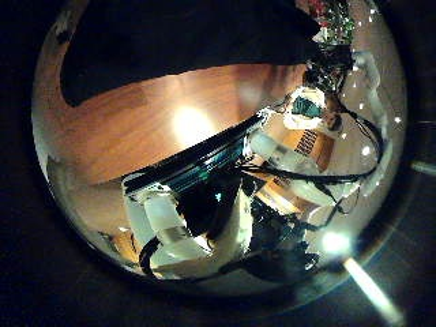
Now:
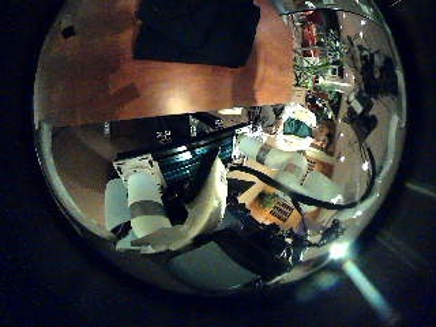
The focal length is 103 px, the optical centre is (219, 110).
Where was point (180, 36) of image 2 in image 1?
[142, 29]
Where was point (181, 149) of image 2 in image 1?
[190, 166]
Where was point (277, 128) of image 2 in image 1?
[285, 108]
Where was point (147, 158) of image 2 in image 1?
[156, 185]
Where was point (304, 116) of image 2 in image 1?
[313, 96]
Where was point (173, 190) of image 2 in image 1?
[188, 195]
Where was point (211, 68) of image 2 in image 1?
[217, 73]
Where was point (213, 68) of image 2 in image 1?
[220, 72]
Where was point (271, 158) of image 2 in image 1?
[286, 163]
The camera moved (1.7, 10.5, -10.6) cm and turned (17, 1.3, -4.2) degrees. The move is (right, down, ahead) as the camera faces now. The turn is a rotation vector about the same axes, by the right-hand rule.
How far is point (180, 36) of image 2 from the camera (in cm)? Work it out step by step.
Match in image 1: (142, 29)
Lens distortion: too large to triangulate
Depth ≈ 18.8 cm
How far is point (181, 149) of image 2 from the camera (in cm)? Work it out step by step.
Match in image 1: (190, 166)
Lens distortion: too large to triangulate
Depth ≈ 32.2 cm
